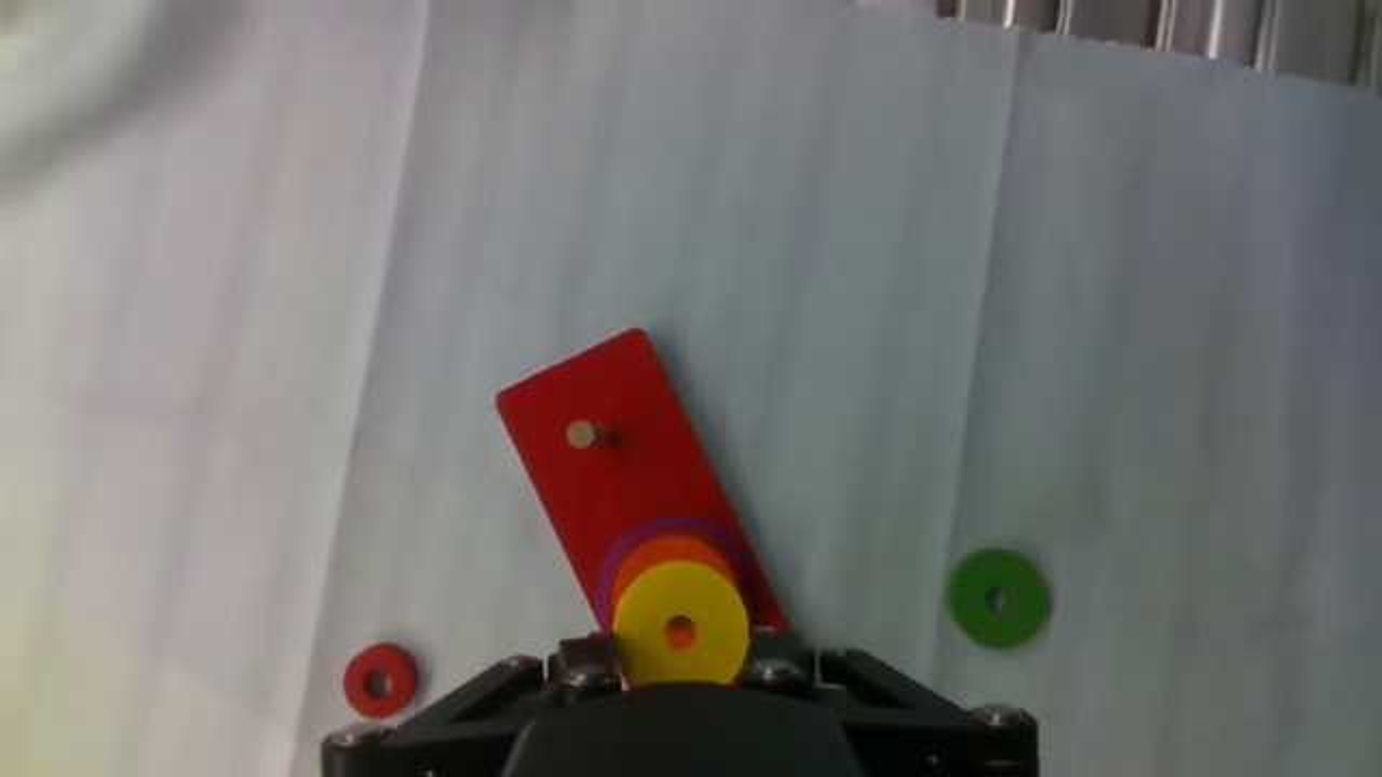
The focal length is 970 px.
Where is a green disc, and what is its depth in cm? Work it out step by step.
Location: (1000, 596)
Edge pixels: (960, 561), (1034, 634)
Apparent size = √((1034 - 960)² + (634 - 561)²) = 104 px
True size ≈ 3.6 cm
Distance = focal length × true size / apparent size = 970 × 3.6 / 104 = 33.6 cm
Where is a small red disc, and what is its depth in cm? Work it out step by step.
Location: (381, 672)
Edge pixels: (355, 706), (407, 654)
Apparent size = √((407 - 355)² + (706 - 654)²) = 74 px
True size ≈ 2.5 cm
Distance = focal length × true size / apparent size = 970 × 2.5 / 74 = 32.8 cm
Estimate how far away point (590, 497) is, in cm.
33.7
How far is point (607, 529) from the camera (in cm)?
33.6
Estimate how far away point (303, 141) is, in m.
0.36
